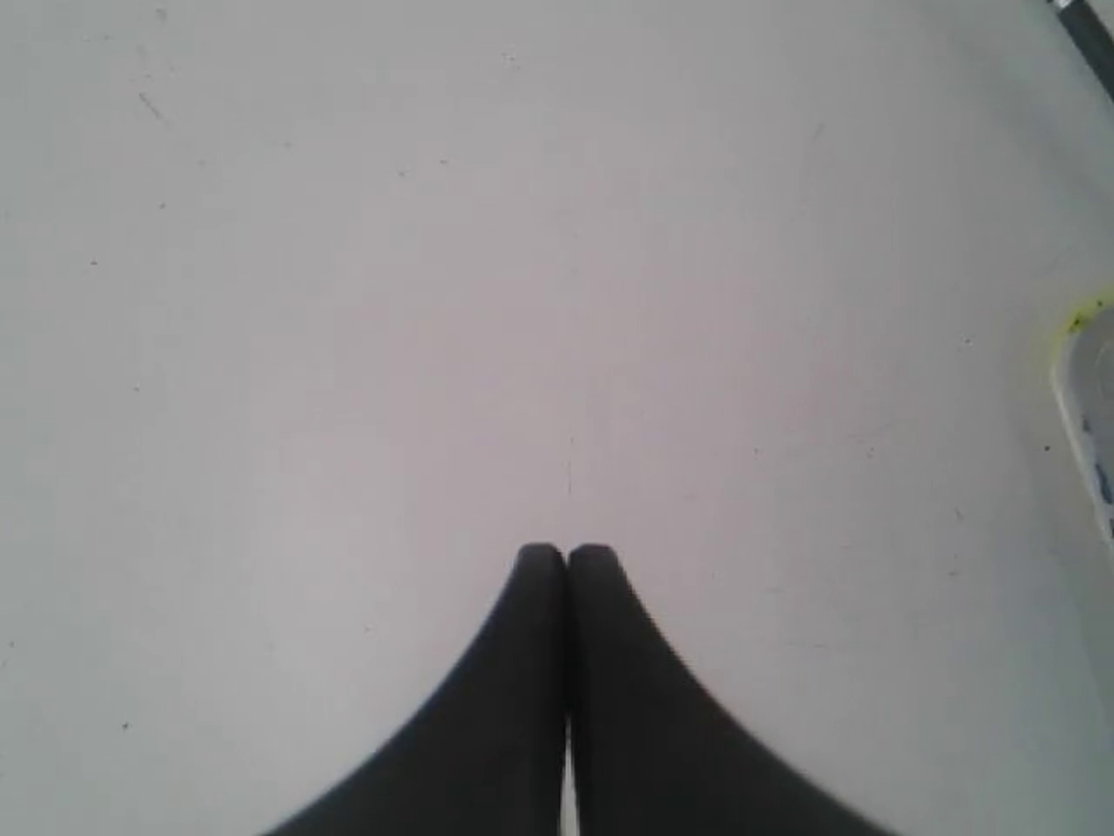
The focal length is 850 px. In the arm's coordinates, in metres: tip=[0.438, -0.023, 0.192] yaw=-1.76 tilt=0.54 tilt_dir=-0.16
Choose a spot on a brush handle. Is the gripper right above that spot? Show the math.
Brush handle: pixel (1100, 44)
Spot straight below the gripper: (570, 563)
Offset right in the picture ≈ 0.180 m
Offset up in the picture ≈ 0.174 m
Picture right, in the arm's axes = (cos(yaw), sin(yaw)) = (cos(-1.76), sin(-1.76)) = (-0.188, -0.982)
Picture up, in the arm's axes = (-sin(yaw), cos(yaw)) = (0.982, -0.188)
Move = offset right × picture right + offset up × picture up = 0.180 × (-0.188, -0.982) + 0.174 × (0.982, -0.188) = (0.137, -0.209) m
New position = tip + move = (0.438, -0.023) + (0.137, -0.209) = (0.575, -0.232) m
Distance to move = √(0.137² + (-0.209)²) = 0.250 m
Lined up (within 0.02 m)? 0.250 ≥ 0.02, so no
